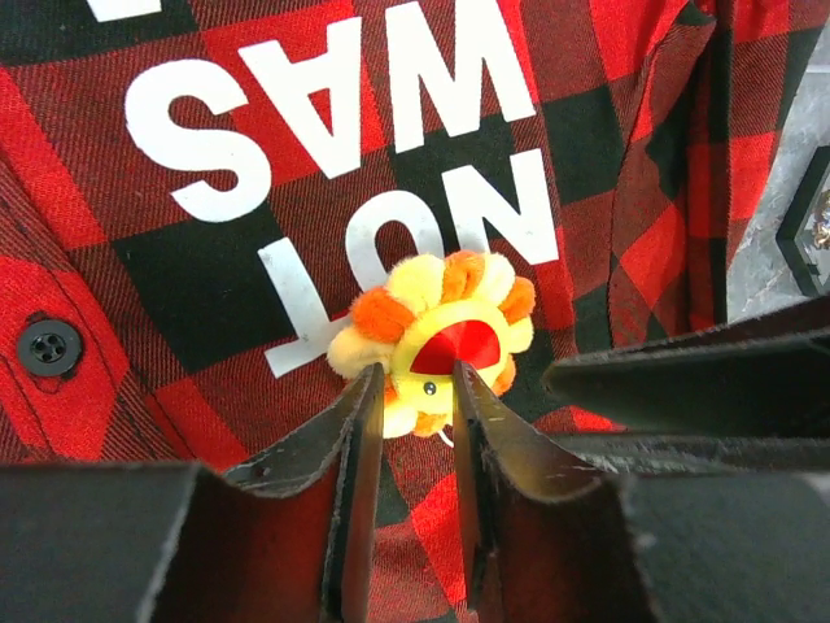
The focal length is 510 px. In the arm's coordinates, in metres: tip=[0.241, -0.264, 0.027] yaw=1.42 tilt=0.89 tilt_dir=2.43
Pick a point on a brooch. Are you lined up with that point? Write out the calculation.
Brooch: pixel (435, 340)
Where the gripper would land if lowered vertically: (416, 377)
Offset right in the image ≈ 0.001 m
Offset up in the image ≈ 0.012 m
Image right, in the arm's axes = (cos(yaw), sin(yaw)) = (cos(1.42), sin(1.42)) = (0.150, 0.989)
Image up, in the arm's axes = (-sin(yaw), cos(yaw)) = (-0.989, 0.150)
Move = offset right · image right + offset up · image up = 0.001 · (0.150, 0.989) + 0.012 · (-0.989, 0.150) = (-0.012, 0.003) m
Goal = tip + move = (0.241, -0.264) + (-0.012, 0.003) = (0.229, -0.261) m
Length of the move = √((-0.012)² + 0.003²) = 0.012 m
Lined up (within 0.02 m)? 0.012 < 0.02, so yes
